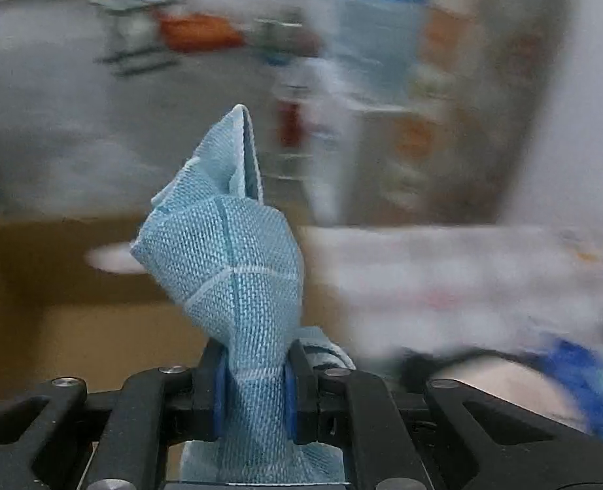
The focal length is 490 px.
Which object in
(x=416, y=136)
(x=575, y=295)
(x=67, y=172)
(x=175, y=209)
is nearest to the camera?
(x=175, y=209)

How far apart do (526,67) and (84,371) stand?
74.1cm

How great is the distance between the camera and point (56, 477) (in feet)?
0.227

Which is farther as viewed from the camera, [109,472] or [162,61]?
[162,61]

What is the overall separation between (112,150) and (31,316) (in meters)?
1.079

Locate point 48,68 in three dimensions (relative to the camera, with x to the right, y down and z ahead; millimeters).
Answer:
(-1076, -765, 1823)

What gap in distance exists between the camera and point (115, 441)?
71 millimetres

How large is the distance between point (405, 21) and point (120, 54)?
1.480 metres

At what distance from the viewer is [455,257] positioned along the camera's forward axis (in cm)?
53.0

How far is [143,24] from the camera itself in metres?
2.002

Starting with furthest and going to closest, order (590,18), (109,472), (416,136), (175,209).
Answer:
(416,136), (590,18), (175,209), (109,472)

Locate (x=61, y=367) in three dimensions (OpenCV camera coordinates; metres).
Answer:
(-0.204, 0.107, 0.378)

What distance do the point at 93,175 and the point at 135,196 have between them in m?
0.164

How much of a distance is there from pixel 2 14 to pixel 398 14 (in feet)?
9.255

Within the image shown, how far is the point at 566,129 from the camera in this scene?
0.713 metres

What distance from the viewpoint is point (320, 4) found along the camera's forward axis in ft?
5.873

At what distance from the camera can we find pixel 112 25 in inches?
69.51

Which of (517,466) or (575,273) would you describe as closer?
(517,466)

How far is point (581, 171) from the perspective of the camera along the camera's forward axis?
0.690 metres

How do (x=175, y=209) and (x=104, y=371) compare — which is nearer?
(x=175, y=209)

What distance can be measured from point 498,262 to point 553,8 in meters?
0.491

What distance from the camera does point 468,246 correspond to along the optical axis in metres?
0.544

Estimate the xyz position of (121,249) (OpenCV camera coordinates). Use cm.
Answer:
(-15.8, 0.4, 41.4)
